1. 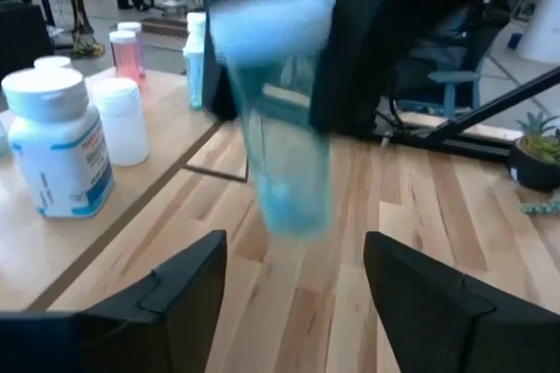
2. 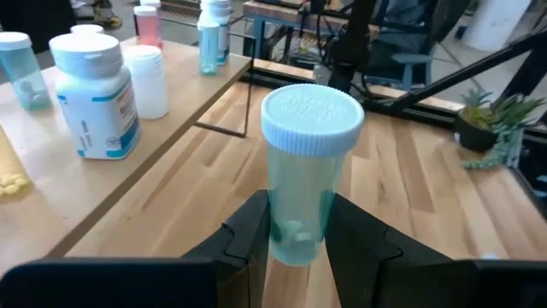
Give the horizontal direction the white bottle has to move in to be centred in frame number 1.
right

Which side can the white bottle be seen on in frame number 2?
left

